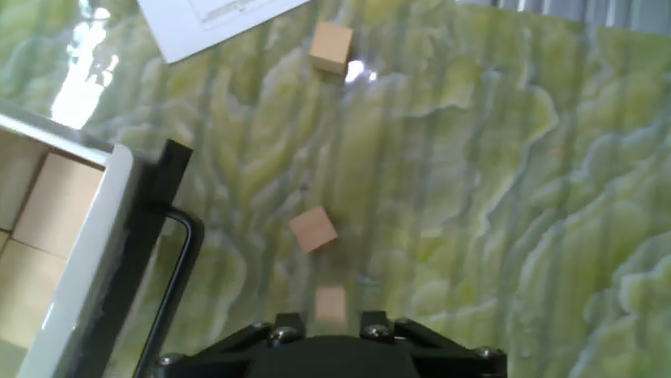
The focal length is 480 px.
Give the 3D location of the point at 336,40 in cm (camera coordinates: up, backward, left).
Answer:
(12.2, -39.7, -0.1)

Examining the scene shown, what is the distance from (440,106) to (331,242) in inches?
5.96

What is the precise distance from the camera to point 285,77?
0.425 metres

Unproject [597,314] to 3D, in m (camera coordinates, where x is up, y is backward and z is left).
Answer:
(-0.105, -0.405, -0.219)

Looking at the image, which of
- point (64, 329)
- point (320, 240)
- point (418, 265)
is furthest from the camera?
point (418, 265)

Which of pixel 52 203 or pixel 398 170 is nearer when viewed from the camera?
pixel 52 203

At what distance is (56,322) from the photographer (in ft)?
0.732

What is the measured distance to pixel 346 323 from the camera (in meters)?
0.405

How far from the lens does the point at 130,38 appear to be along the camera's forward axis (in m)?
0.429

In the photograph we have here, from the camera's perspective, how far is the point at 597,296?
1.333 feet

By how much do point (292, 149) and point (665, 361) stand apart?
0.360 meters

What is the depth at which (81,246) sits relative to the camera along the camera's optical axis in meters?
0.227

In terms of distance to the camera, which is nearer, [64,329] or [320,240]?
[64,329]

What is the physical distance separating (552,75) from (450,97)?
92mm

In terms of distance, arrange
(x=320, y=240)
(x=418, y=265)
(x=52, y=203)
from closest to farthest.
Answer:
(x=52, y=203)
(x=320, y=240)
(x=418, y=265)

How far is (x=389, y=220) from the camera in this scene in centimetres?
41.3

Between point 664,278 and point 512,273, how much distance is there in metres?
0.129

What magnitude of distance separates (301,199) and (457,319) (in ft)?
0.543

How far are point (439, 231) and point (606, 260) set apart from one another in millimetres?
142

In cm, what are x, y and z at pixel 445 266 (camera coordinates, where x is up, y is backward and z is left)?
(-6.5, -40.9, -9.3)

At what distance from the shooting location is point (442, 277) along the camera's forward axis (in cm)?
40.8

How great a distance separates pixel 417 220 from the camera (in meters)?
0.412
